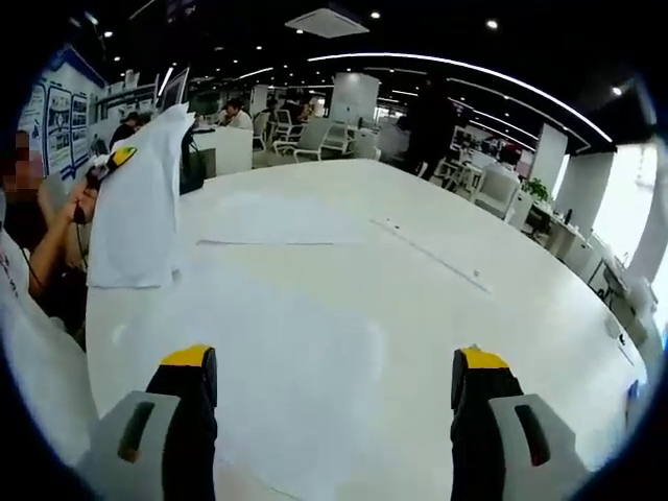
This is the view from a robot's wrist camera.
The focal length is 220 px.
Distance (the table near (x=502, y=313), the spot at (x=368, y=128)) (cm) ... 413.7
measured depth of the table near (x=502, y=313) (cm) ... 28.4
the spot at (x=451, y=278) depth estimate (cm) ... 34.5
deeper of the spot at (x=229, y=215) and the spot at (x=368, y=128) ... spot at (x=368, y=128)
